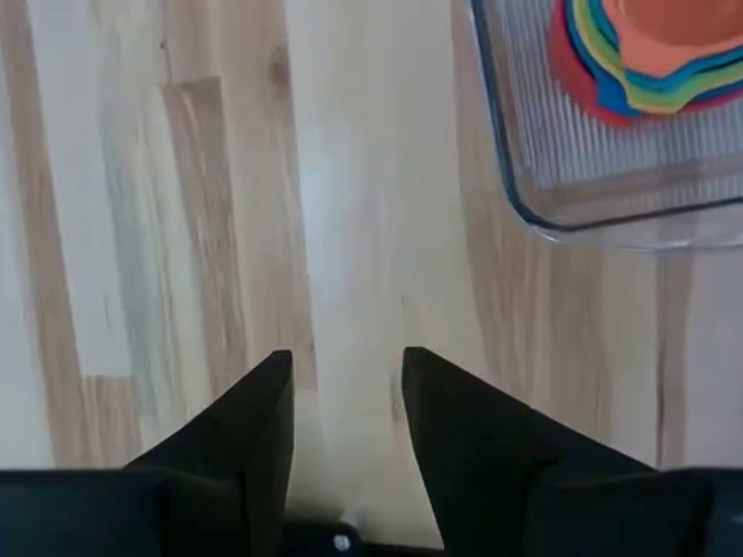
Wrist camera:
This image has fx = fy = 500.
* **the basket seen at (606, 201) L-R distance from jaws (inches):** right by 5.6
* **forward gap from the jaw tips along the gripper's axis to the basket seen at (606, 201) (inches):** 5.9
